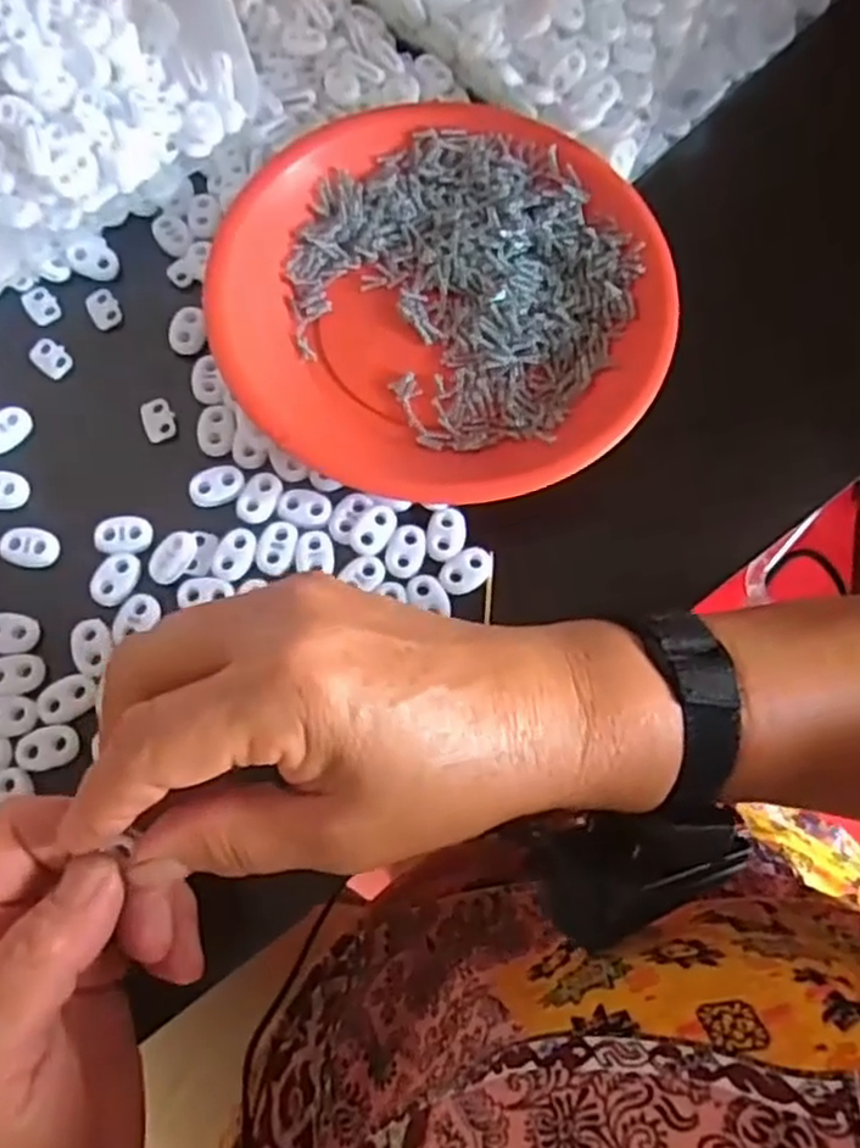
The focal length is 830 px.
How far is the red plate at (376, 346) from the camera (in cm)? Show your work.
Edges: (203, 302), (678, 302)
Real size ≈ 20.8 cm
Apparent size = 678 - 203 = 475 px
Depth = focal length * real size / apparent size = 830 * 20.8 / 475 = 36.3 cm
